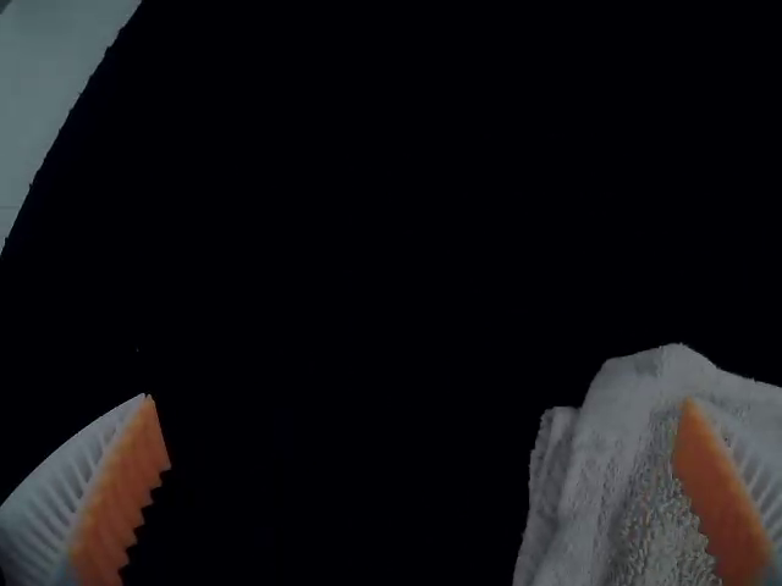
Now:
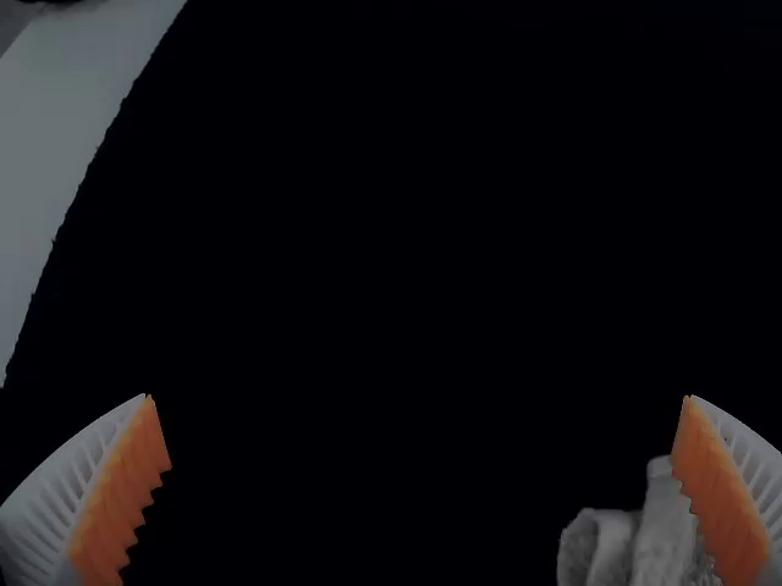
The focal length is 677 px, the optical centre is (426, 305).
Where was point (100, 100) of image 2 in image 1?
[85, 51]
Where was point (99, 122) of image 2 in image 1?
[83, 71]
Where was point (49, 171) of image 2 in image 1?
[31, 121]
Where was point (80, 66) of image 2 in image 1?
[66, 23]
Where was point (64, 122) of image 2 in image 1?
[48, 74]
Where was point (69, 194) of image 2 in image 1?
[49, 140]
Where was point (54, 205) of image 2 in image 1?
[34, 152]
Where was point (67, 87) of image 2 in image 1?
[53, 42]
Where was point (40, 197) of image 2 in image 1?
[21, 146]
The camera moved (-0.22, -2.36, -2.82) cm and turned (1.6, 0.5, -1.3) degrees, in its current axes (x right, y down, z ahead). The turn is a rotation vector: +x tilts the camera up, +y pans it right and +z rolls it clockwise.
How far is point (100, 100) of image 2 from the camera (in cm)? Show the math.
In image 1: (85, 51)
Lens distortion: too large to triangulate
Estimated depth ≈ 40.2 cm
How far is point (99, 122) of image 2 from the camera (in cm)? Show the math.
In image 1: (83, 71)
Lens distortion: too large to triangulate
Estimated depth ≈ 38.6 cm
